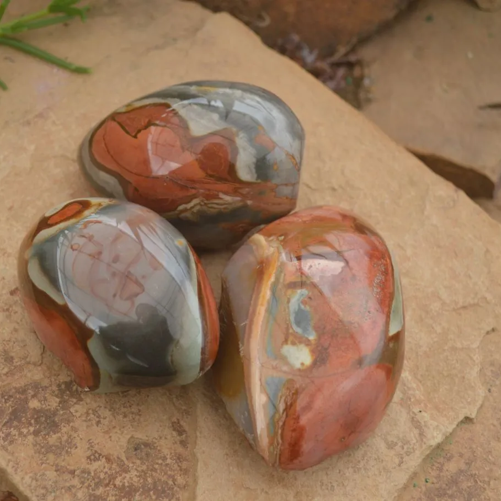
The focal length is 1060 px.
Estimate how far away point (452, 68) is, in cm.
46.9
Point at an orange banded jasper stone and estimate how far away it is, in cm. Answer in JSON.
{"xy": [309, 335], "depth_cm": 29.7}
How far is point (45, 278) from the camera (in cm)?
29.9
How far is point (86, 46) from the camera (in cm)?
39.6
